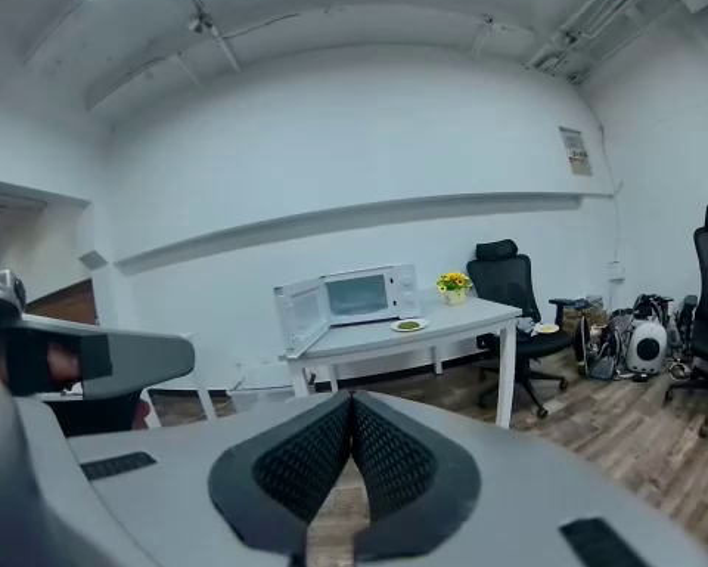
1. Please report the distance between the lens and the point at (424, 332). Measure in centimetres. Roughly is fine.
81
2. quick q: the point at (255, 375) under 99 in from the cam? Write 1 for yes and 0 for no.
1
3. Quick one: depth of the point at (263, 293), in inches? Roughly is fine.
71
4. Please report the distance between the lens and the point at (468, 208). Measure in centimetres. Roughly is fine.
178
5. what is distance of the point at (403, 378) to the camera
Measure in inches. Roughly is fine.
73
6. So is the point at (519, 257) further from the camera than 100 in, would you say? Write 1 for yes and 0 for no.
0
